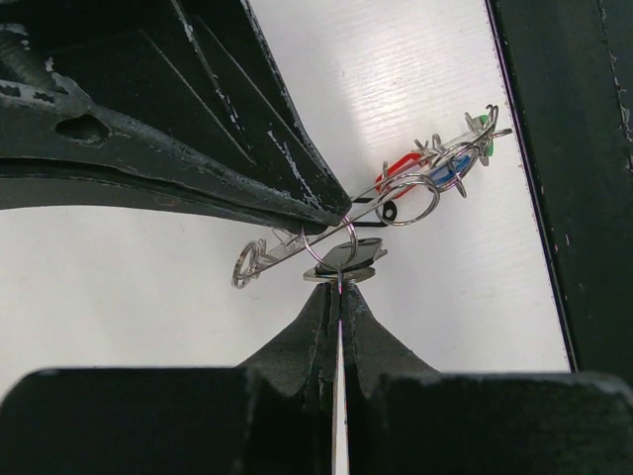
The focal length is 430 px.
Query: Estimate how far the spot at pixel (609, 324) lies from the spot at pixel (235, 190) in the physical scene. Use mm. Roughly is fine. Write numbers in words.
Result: Three hundred fifteen millimetres.
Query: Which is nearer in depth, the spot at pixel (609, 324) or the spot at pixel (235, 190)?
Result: The spot at pixel (235, 190).
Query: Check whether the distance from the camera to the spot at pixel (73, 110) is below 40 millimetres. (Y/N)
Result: N.
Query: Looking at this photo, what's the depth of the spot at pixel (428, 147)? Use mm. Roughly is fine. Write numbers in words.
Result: Three hundred six millimetres.
